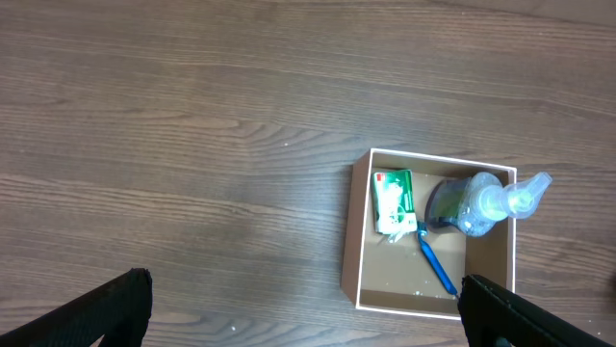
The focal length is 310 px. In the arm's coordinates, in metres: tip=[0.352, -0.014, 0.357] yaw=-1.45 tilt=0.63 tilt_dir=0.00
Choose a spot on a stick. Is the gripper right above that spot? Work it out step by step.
Stick: pixel (435, 262)
Spot straight below the gripper: (286, 239)
Gap right in the image ≈ 0.216 m
Gap up in the image ≈ -0.032 m
Image right, in the arm's axes = (cos(yaw), sin(yaw)) = (cos(-1.45), sin(-1.45)) = (0.121, -0.993)
Image up, in the arm's axes = (-sin(yaw), cos(yaw)) = (0.993, 0.121)
Move = gap right × image right + gap up × image up = 0.216 × (0.121, -0.993) + (-0.032) × (0.993, 0.121) = (-0.006, -0.218) m
New position = tip + move = (0.352, -0.014) + (-0.006, -0.218) = (0.346, -0.232) m
Length of the move = √((-0.006)² + (-0.218)²) = 0.218 m
Lined up (within 0.02 m)? 0.218 ≥ 0.02, so no
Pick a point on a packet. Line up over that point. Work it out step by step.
Packet: pixel (394, 200)
Spot straight below the gripper: (286, 239)
Gap right in the image ≈ 0.150 m
Gap up in the image ≈ 0.054 m
Image right, in the arm's axes = (cos(yaw), sin(yaw)) = (cos(-1.45), sin(-1.45)) = (0.121, -0.993)
Image up, in the arm's axes = (-sin(yaw), cos(yaw)) = (0.993, 0.121)
Move = gap right × image right + gap up × image up = 0.150 × (0.121, -0.993) + 0.054 × (0.993, 0.121) = (0.072, -0.142) m
New position = tip + move = (0.352, -0.014) + (0.072, -0.142) = (0.424, -0.156) m
Length of the move = √(0.072² + (-0.142)²) = 0.159 m
Lined up already (within 0.02 m)? 0.159 ≥ 0.02, so no
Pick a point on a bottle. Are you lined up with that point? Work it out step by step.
Bottle: pixel (477, 201)
Spot straight below the gripper: (286, 239)
Gap right in the image ≈ 0.215 m
Gap up in the image ≈ 0.046 m
Image right, in the arm's axes = (cos(yaw), sin(yaw)) = (cos(-1.45), sin(-1.45)) = (0.121, -0.993)
Image up, in the arm's axes = (-sin(yaw), cos(yaw)) = (0.993, 0.121)
Move = gap right × image right + gap up × image up = 0.215 × (0.121, -0.993) + 0.046 × (0.993, 0.121) = (0.072, -0.208) m
New position = tip + move = (0.352, -0.014) + (0.072, -0.208) = (0.424, -0.222) m
Length of the move = √(0.072² + (-0.208)²) = 0.220 m
Lined up (within 0.02 m)? 0.220 ≥ 0.02, so no
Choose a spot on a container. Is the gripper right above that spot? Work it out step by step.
Container: pixel (404, 304)
Spot straight below the gripper: (286, 239)
Gap right in the image ≈ 0.146 m
Gap up in the image ≈ -0.076 m
Image right, in the arm's axes = (cos(yaw), sin(yaw)) = (cos(-1.45), sin(-1.45)) = (0.121, -0.993)
Image up, in the arm's axes = (-sin(yaw), cos(yaw)) = (0.993, 0.121)
Move = gap right × image right + gap up × image up = 0.146 × (0.121, -0.993) + (-0.076) × (0.993, 0.121) = (-0.058, -0.154) m
New position = tip + move = (0.352, -0.014) + (-0.058, -0.154) = (0.294, -0.168) m
Length of the move = √((-0.058)² + (-0.154)²) = 0.165 m
Lined up (within 0.02 m)? 0.165 ≥ 0.02, so no
